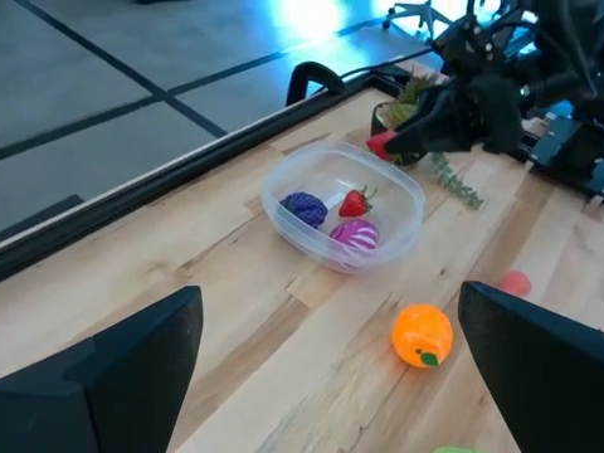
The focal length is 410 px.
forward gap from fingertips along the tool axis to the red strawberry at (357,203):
36.1 cm
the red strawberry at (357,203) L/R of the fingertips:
right
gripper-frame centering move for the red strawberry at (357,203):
6.5 cm to the right and 7.6 cm down
